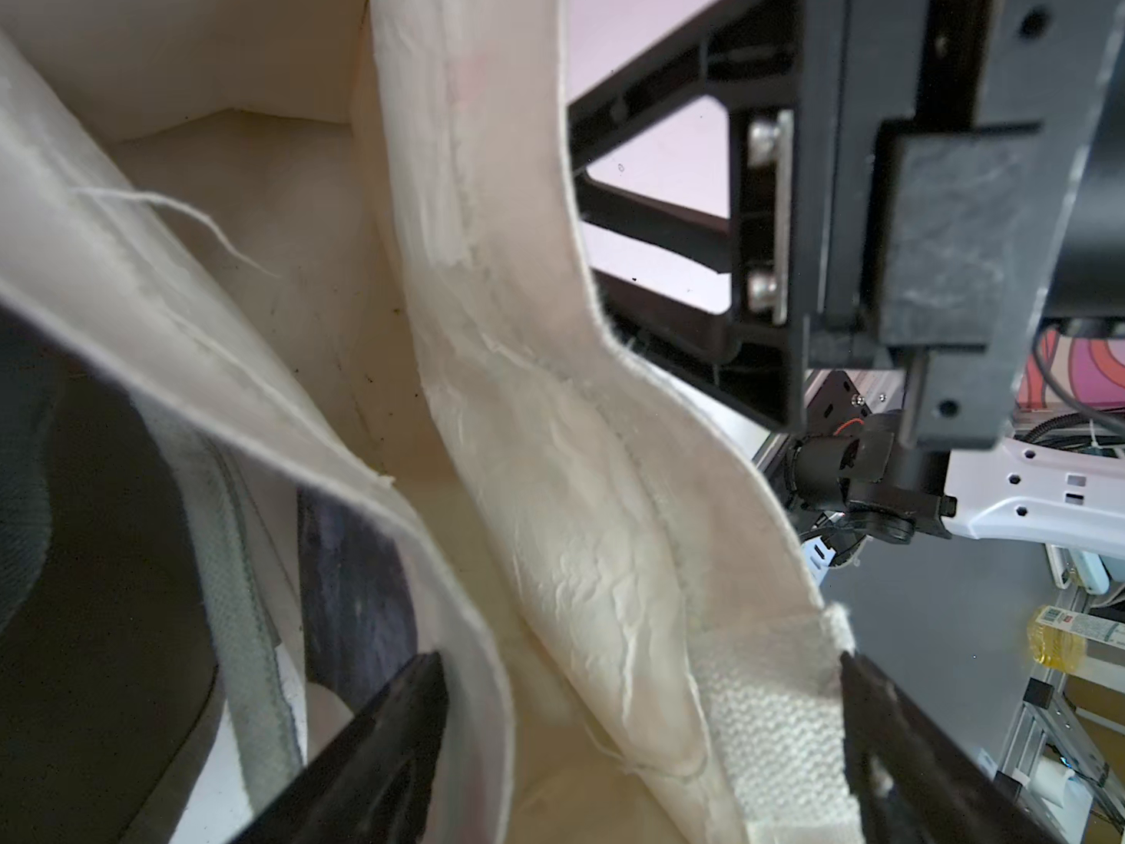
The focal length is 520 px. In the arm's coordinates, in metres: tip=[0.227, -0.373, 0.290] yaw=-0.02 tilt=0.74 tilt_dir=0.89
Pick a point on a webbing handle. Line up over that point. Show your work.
Webbing handle: at (766, 698)
Spot straight below the gripper: (431, 514)
Gap right in the picture: about 0.022 m
Gap up in the picture: about -0.004 m
Picture right, in the arm's axes = (cos(yaw), sin(yaw)) = (cos(-0.02), sin(-0.02)) = (1.000, -0.020)
Picture up, in the arm's axes = (-sin(yaw), cos(yaw)) = (0.020, 1.000)
Move = gap right * picture right + gap up * picture up = 0.022 * (1.000, -0.020) + (-0.004) * (0.020, 1.000) = (0.022, -0.004) m
Goal = tip + move = (0.227, -0.373) + (0.022, -0.004) = (0.249, -0.377) m
Distance to move = sqrt(0.022^2 + (-0.004)^2) = 0.022 m
Lined up before moving (within 0.02 m)? 0.022 >= 0.02, so no
